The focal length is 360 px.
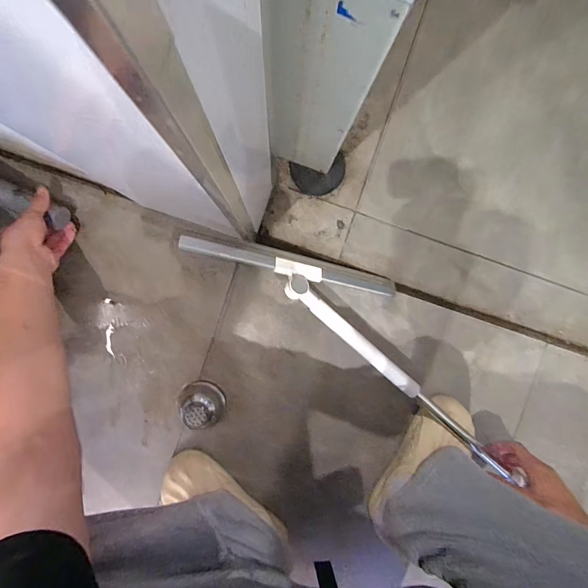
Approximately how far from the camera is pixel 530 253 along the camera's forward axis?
671 millimetres

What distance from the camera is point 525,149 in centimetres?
65.6

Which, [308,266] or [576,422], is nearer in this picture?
[308,266]

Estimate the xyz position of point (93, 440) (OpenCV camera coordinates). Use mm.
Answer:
(-358, 261, 638)

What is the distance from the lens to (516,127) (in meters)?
0.645

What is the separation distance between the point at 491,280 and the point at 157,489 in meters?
0.719

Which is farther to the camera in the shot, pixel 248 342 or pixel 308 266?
pixel 248 342

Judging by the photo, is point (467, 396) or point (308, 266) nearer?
point (308, 266)

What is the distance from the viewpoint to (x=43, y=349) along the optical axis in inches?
15.03

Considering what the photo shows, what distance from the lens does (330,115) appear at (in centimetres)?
43.8

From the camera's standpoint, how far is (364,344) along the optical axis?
1.890ft

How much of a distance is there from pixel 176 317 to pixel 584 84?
2.729 feet

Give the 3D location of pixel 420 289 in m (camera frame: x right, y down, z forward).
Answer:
(0.237, -0.009, 0.667)

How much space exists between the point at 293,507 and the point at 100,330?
47.1cm

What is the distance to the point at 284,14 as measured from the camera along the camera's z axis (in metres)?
0.297

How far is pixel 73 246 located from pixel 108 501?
1.487 feet

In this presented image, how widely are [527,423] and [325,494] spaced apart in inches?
16.02

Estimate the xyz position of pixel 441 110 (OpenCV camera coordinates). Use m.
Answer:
(0.265, -0.329, 0.643)

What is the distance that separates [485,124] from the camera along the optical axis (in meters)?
0.649

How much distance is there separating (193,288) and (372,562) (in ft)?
1.899

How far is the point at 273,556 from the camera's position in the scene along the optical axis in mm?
534
